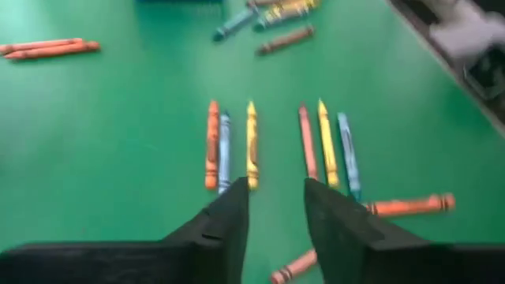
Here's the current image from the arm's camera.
A mislabeled point sits on the yellow crayon near x=330, y=164 although it was supposed to mark the orange crayon near x=213, y=121. Is the mistake an offset to the right or left? -> Right
Which direction, as seen by the camera, would carry the yellow crayon near x=330, y=164 toward the orange crayon near x=213, y=121 rather than away from it: left or right? -> Left
